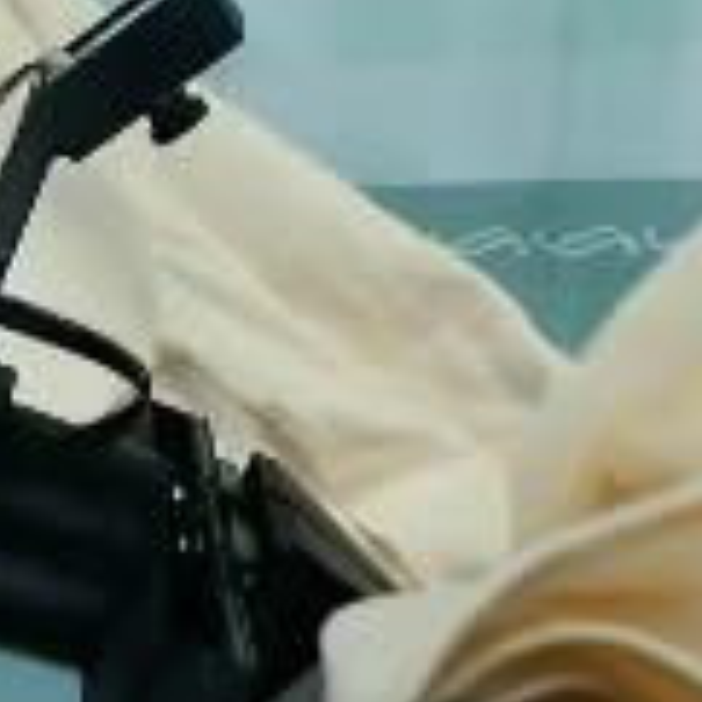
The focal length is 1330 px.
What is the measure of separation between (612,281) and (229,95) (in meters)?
0.16

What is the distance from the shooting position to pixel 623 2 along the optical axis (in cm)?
41.4

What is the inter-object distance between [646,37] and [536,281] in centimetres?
8.0

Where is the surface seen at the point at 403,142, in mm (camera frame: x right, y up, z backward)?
(17, 69, -447)

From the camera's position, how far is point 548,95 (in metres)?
0.42

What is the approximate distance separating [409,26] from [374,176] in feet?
0.17

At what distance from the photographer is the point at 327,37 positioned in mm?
462

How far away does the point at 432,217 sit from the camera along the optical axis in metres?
0.44

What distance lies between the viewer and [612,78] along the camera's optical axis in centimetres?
41.5

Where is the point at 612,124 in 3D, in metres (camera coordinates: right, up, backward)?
(0.080, 0.069, -0.414)

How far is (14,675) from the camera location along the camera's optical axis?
50.9 cm

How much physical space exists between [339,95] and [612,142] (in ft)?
0.32

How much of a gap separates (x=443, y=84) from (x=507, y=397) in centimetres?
10.6

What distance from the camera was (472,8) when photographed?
0.44m

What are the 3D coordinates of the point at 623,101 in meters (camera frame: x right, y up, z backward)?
(0.083, 0.076, -0.413)

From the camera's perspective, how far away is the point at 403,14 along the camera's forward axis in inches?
17.67

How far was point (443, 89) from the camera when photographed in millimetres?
441

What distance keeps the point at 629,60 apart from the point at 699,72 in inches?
0.86
